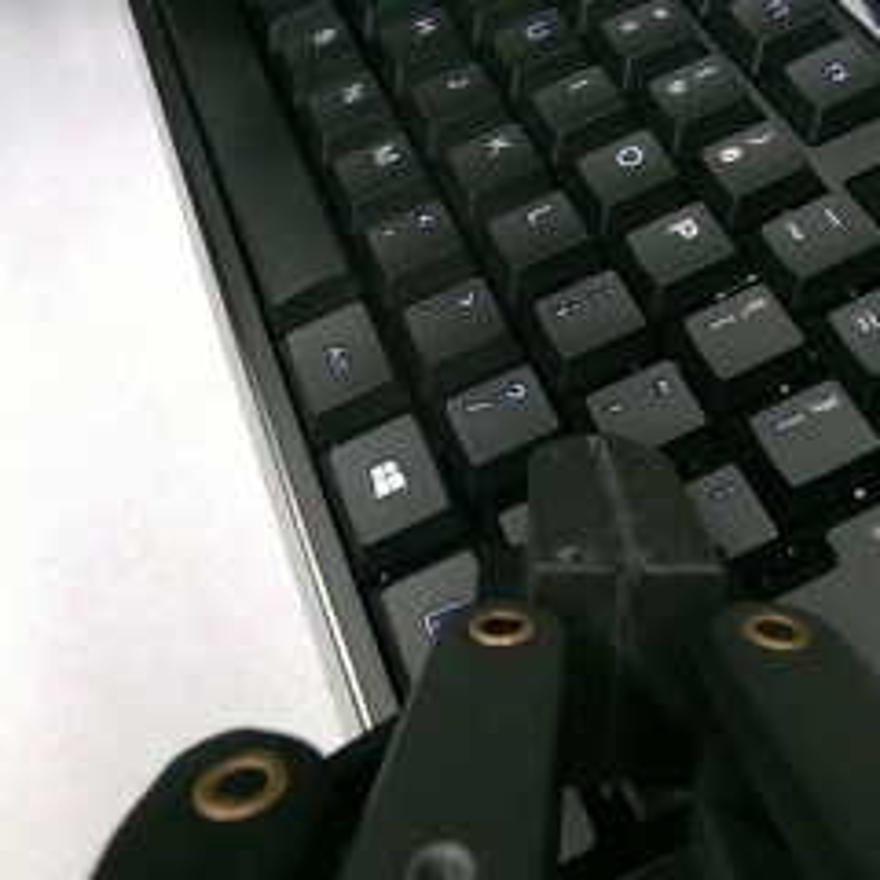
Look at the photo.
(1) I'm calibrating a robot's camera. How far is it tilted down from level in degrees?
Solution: 62 deg
